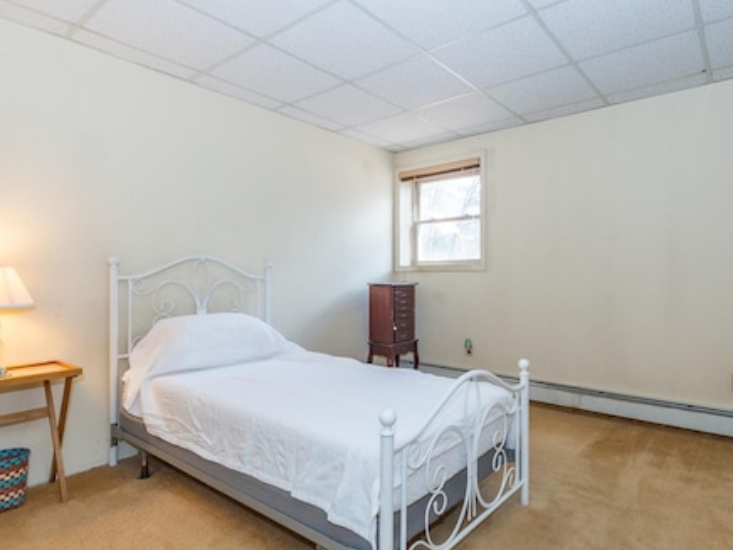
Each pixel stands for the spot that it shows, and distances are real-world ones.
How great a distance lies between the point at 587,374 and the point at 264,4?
3.38 m

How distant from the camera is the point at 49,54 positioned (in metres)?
2.83

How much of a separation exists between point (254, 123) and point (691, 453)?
386cm

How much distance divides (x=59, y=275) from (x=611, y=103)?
3899 millimetres

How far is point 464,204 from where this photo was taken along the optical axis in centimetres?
457

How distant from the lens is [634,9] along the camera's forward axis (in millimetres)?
2232

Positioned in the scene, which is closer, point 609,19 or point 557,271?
point 609,19

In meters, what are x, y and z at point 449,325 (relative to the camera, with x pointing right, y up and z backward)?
(0.86, -0.51, -4.58)

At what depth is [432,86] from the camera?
326 centimetres

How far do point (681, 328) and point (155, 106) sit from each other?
12.9 feet

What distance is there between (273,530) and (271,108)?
298 centimetres

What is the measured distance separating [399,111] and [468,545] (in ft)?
10.1

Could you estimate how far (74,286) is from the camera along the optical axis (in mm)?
2910

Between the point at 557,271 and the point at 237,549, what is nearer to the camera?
the point at 237,549

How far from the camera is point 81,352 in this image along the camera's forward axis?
9.63ft

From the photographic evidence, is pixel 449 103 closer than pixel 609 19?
No

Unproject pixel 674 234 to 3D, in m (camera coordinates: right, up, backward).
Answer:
(2.28, 0.30, -3.19)

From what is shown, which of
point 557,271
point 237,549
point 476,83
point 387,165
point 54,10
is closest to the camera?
point 237,549

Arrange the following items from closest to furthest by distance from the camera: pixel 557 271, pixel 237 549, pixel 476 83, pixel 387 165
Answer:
pixel 237 549 < pixel 476 83 < pixel 557 271 < pixel 387 165

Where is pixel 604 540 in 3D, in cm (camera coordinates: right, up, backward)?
(104, -116, -189)

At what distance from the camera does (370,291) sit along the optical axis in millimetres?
4524

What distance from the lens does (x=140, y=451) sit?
9.42ft

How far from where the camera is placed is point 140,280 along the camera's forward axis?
316cm
